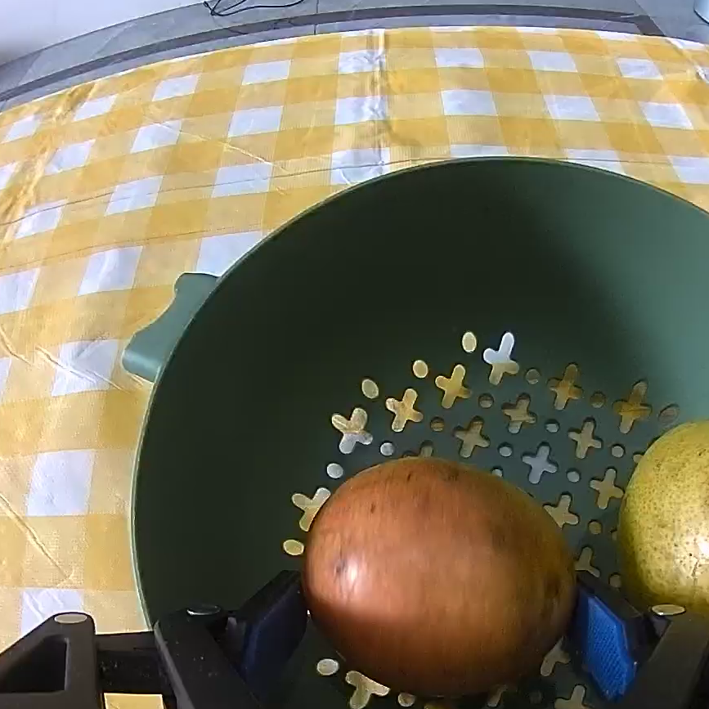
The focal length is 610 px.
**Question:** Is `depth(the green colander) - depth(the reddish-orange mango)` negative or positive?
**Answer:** Positive.

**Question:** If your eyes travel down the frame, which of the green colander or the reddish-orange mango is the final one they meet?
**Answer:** The reddish-orange mango.

